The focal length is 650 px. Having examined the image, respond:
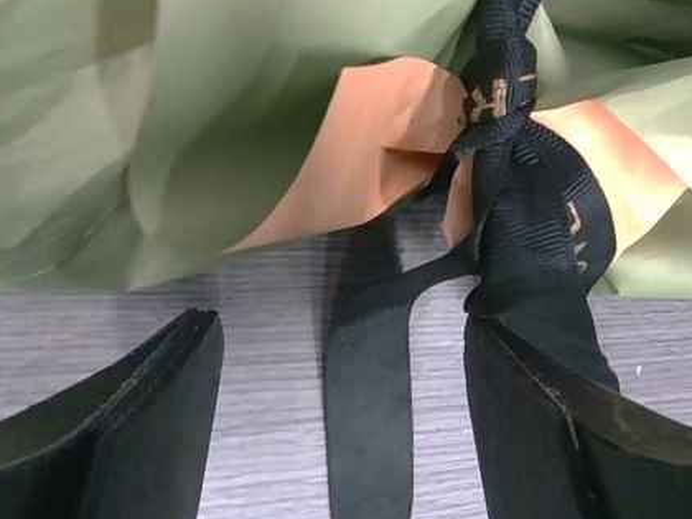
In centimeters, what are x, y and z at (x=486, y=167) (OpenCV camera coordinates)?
(2.4, -1.6, 10.8)

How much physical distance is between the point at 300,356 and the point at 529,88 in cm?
9.2

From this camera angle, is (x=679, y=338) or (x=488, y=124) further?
(x=679, y=338)

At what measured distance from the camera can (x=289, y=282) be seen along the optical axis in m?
0.160

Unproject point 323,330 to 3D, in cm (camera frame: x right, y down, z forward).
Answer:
(-0.6, 1.8, 16.8)

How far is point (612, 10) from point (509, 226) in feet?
0.172

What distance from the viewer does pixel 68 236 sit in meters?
0.096

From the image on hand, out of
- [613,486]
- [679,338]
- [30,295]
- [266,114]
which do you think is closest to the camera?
[613,486]

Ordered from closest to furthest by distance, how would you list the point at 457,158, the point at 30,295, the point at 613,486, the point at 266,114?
the point at 613,486 → the point at 266,114 → the point at 457,158 → the point at 30,295

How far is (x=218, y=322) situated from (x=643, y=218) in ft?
0.304

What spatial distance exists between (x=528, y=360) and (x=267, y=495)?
9.9 cm

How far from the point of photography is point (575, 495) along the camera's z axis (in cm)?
7.9

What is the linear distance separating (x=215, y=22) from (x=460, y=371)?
0.135 meters

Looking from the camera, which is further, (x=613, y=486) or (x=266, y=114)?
(x=266, y=114)

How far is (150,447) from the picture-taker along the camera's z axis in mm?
99

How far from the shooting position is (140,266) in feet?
0.374

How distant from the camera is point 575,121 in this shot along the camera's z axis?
0.106 metres

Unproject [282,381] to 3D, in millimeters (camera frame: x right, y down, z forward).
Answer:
(-16, 32, 169)

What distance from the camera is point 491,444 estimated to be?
4.81 inches

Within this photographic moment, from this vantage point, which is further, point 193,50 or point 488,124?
point 488,124

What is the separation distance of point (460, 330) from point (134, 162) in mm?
115

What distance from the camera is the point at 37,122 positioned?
8.3 cm

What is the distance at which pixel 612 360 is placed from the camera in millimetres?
204
